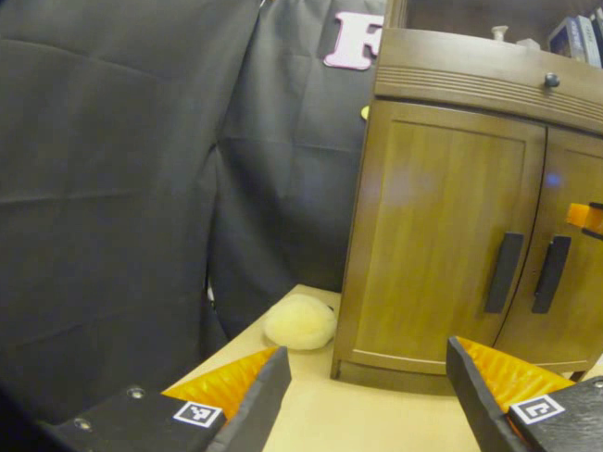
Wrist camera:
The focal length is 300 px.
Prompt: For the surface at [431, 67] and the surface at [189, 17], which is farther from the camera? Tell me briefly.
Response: The surface at [189, 17] is the more distant one.

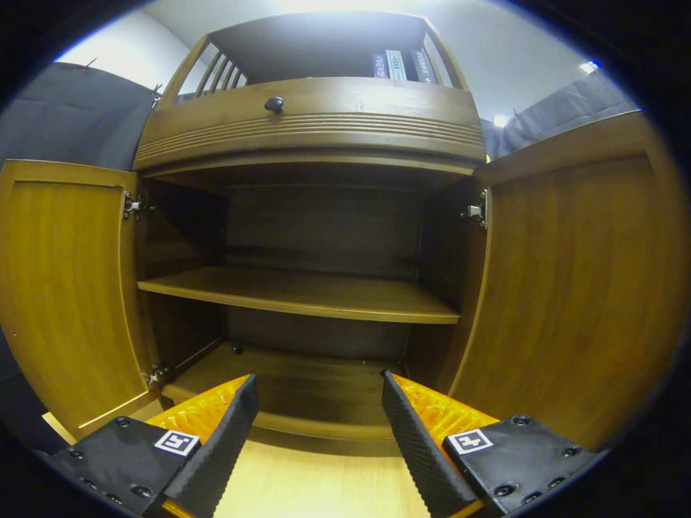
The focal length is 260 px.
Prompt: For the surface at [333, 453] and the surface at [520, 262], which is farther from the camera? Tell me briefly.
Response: The surface at [333, 453] is the more distant one.

